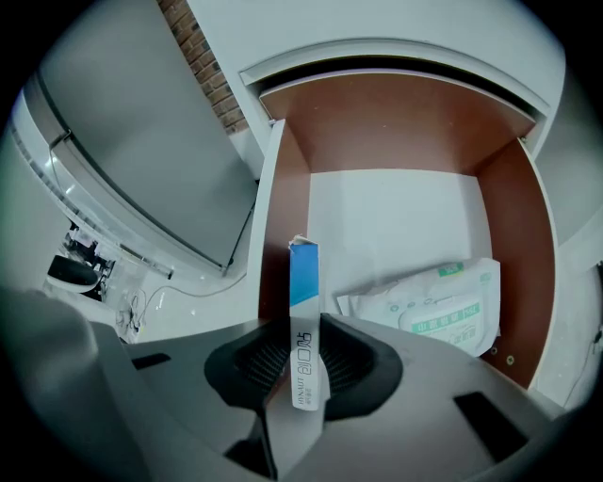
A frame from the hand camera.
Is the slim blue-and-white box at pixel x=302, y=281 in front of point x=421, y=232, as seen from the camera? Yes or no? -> yes
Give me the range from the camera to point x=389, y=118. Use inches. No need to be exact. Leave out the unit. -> 4
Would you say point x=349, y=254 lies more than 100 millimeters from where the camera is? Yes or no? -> yes
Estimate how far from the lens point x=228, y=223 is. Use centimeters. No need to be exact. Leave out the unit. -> 60
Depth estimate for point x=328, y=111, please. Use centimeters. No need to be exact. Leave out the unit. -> 10
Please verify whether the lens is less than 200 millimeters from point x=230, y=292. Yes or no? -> no
